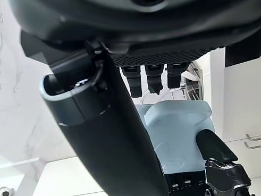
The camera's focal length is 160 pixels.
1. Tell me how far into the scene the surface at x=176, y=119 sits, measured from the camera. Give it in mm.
158
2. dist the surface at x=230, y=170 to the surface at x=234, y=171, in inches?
0.1
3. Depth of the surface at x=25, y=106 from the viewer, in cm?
102.0
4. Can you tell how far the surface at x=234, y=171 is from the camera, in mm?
123
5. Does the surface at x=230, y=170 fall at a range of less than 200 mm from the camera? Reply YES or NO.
YES
